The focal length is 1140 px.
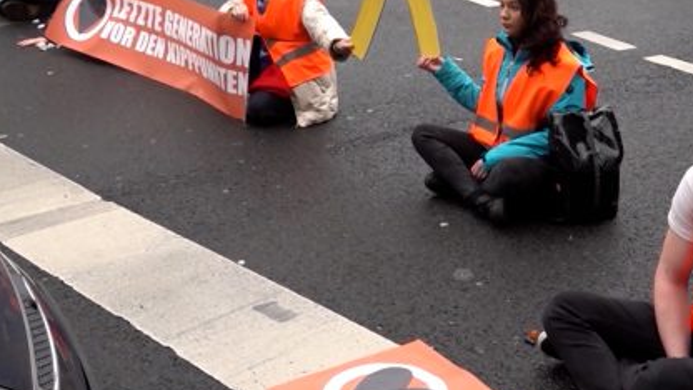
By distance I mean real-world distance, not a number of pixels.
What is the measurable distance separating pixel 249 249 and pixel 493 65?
1.35m

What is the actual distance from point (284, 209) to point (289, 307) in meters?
1.04

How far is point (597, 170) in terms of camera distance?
15.8 ft

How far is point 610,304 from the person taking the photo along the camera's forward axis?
11.9ft

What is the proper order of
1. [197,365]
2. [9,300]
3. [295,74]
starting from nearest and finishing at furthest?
1. [9,300]
2. [197,365]
3. [295,74]

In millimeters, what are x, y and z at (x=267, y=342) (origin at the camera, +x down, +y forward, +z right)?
(512, 4017, -274)

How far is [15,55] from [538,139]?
4399 mm

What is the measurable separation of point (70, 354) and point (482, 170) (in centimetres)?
283

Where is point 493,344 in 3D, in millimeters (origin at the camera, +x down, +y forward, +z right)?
(519, 3999, 515)

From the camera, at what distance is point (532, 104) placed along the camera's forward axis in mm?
4925

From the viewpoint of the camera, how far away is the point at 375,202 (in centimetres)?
533

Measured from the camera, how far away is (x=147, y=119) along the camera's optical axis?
6.59 m

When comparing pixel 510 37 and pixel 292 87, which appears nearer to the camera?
pixel 510 37

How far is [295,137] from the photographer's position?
6.26 metres

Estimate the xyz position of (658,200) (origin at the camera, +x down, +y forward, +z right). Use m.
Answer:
(0.03, 5.27, 1.45)

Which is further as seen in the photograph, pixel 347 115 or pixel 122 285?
pixel 347 115

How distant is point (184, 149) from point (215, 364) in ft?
7.87

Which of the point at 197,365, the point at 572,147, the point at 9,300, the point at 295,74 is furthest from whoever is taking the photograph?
the point at 295,74

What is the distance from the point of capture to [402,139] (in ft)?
20.3

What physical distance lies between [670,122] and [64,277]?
3.48m

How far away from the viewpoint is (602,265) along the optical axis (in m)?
4.63

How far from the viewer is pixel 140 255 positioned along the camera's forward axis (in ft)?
15.6

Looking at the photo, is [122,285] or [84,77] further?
[84,77]
